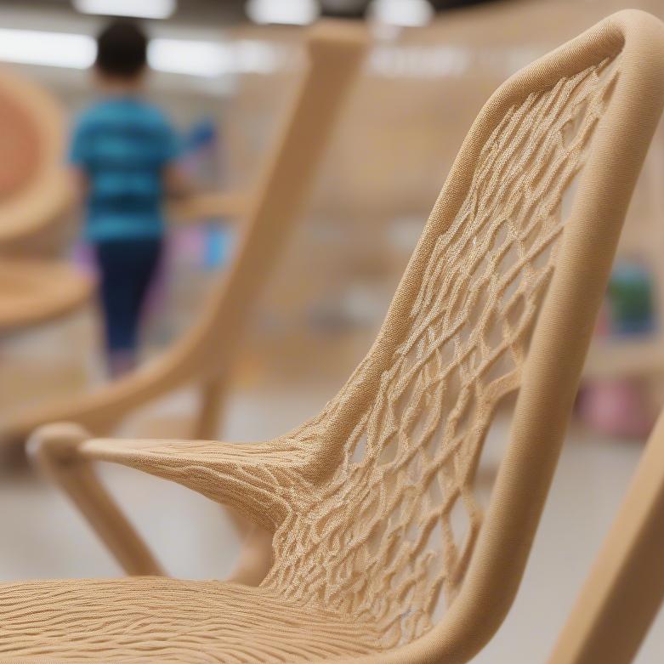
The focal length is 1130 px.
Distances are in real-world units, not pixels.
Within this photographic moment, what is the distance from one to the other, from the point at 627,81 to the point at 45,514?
1544 mm

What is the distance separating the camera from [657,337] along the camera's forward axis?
2.58 meters

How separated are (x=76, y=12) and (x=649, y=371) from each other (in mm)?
4947

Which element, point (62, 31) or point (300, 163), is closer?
point (300, 163)

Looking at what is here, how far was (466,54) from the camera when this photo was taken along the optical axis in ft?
10.3

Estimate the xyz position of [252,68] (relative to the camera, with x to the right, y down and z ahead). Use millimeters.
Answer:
(-290, -963, 4170)

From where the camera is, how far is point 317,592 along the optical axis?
2.00 ft

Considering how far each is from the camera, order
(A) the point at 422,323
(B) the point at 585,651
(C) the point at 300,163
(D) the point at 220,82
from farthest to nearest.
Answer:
(D) the point at 220,82 > (C) the point at 300,163 > (A) the point at 422,323 > (B) the point at 585,651

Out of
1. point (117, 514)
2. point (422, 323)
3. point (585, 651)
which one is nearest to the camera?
point (585, 651)

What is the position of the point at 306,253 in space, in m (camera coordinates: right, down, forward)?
(-0.08, -0.25, 3.64)

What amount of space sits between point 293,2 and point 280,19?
0.87 feet

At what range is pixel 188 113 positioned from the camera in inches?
209

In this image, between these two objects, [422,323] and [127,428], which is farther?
[127,428]

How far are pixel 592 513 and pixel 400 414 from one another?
1.33 metres

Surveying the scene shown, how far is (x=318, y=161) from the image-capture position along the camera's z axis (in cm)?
150

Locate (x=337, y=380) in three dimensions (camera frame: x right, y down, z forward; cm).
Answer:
(0, 3, 70)

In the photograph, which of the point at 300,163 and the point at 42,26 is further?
the point at 42,26

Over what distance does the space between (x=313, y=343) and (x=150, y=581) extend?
1.60 m

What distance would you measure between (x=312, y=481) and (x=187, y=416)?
1315 millimetres

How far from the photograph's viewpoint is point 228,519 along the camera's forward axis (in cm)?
109

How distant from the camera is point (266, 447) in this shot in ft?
2.13

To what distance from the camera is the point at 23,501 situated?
195 cm

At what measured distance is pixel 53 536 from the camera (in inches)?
66.3
